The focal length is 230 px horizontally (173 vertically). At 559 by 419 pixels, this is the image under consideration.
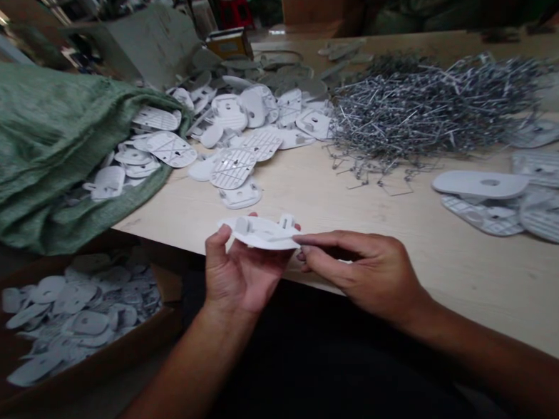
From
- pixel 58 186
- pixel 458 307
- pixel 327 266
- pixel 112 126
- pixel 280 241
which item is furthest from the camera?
pixel 112 126

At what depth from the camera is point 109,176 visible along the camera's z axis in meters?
0.519

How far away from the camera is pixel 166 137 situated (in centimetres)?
54.2

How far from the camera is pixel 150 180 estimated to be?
1.699 feet

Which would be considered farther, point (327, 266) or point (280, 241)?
point (280, 241)

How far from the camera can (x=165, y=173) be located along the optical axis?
0.541m

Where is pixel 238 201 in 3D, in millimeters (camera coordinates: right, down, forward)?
(-86, -22, 466)

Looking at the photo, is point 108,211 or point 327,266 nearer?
point 327,266

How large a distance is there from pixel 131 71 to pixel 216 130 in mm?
425

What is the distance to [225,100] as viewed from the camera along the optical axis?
1.891 feet

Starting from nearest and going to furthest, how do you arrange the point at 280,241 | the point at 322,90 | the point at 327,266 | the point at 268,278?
the point at 327,266 < the point at 280,241 < the point at 268,278 < the point at 322,90

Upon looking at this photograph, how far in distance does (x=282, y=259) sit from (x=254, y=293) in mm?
64

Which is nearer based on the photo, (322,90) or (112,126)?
(112,126)

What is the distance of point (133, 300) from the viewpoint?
0.819m

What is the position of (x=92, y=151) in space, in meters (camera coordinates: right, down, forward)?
(-0.429, -0.177, 0.489)

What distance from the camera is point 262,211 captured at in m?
0.453

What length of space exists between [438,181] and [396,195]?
0.264 feet

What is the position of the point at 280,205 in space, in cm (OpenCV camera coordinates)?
(0.2, -1.1, 45.4)

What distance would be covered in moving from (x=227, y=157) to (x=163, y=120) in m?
0.262

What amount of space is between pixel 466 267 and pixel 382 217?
0.480 feet

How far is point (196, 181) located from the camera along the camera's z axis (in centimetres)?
51.8

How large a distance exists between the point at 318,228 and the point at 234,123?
1.430ft

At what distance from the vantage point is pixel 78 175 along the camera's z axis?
47.4 cm
